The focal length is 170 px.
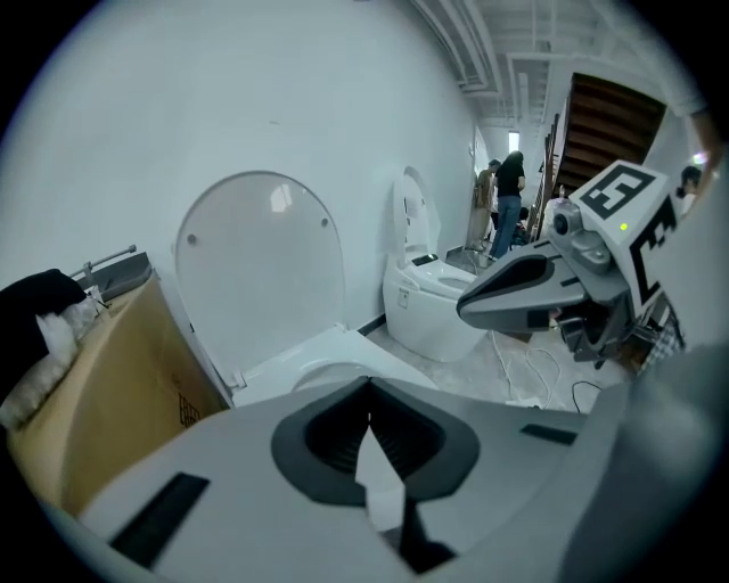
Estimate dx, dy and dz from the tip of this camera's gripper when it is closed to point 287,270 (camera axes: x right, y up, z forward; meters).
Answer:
(-0.174, 0.100, 0.249)

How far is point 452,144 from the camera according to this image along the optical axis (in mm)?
1340

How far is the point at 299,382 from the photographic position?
344 millimetres

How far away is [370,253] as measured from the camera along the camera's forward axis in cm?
92.1

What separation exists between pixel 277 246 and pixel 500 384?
3.791 feet

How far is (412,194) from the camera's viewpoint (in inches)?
36.56

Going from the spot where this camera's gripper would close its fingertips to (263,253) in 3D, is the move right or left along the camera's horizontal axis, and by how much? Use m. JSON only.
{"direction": "left", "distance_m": 0.207}

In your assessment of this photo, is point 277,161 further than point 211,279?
Yes

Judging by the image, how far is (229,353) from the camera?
29.2cm

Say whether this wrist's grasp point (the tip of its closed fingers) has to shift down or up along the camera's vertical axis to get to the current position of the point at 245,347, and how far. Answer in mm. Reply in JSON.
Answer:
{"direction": "down", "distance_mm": 68}

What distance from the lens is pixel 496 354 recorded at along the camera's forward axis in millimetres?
898

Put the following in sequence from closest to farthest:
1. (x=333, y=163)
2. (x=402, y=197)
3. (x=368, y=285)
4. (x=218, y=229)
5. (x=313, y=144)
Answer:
(x=218, y=229) → (x=313, y=144) → (x=333, y=163) → (x=402, y=197) → (x=368, y=285)

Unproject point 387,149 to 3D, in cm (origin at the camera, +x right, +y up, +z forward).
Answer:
(13.4, 76.8, 76.7)

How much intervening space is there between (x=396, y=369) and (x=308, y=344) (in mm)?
233

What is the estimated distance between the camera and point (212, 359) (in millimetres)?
266

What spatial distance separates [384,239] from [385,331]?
609 mm

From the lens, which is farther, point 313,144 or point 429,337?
point 429,337

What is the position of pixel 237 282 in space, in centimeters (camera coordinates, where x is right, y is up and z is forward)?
(-24.0, 1.7, 28.6)

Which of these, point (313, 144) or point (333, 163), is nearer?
point (313, 144)

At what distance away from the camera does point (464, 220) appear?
2229 mm

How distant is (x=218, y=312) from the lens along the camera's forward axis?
267 mm

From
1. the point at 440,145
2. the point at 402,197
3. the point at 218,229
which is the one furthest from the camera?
the point at 440,145

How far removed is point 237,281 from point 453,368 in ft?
3.407

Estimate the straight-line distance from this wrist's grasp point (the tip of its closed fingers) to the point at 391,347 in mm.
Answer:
987

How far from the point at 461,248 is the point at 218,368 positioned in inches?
114.67

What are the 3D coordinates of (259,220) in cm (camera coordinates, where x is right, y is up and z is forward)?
(-20.1, 13.9, 29.0)

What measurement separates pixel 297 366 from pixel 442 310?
2.152 ft
